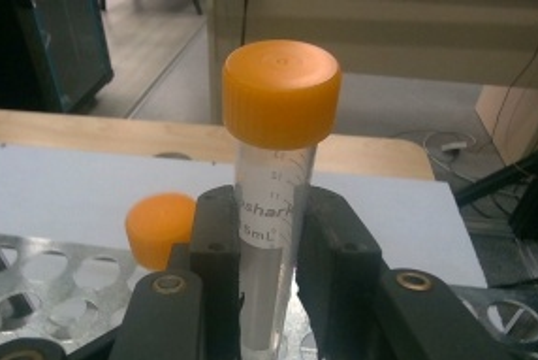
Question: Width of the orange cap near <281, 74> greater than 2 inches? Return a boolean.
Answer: False

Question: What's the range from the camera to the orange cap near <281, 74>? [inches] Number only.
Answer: 2.6

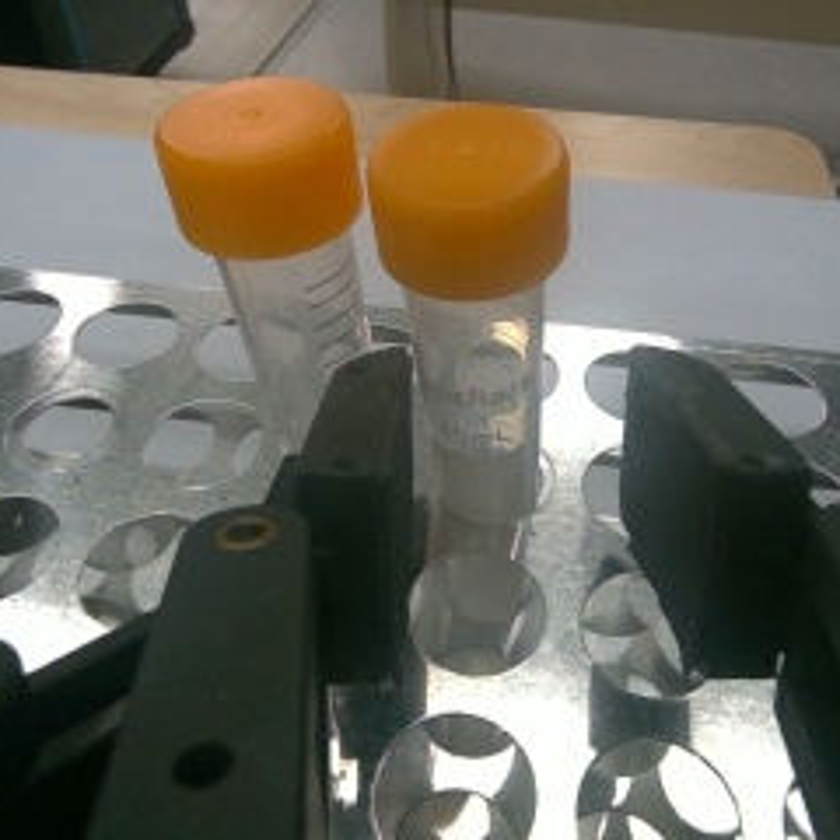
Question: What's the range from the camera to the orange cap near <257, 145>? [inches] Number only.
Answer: 3.0

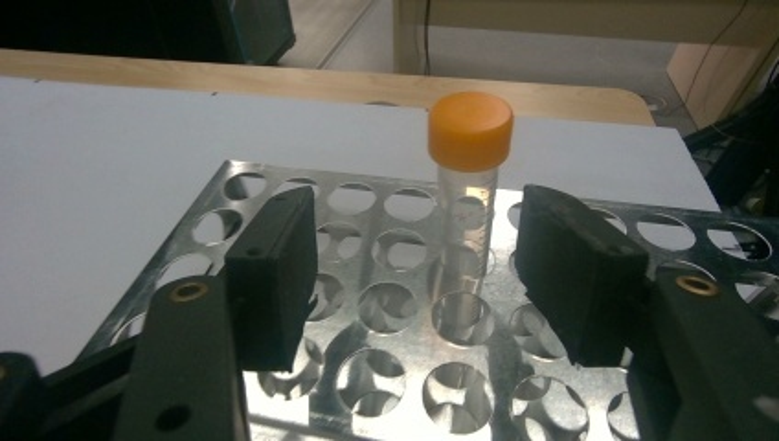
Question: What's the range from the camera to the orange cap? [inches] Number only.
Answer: 3.8

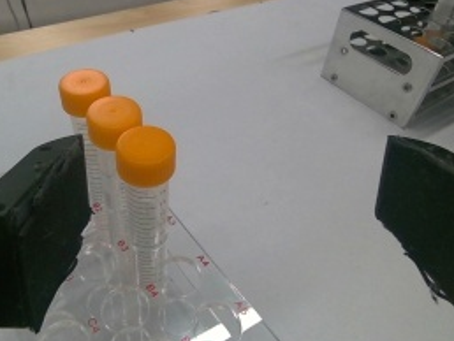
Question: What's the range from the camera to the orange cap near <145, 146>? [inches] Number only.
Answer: 5.1

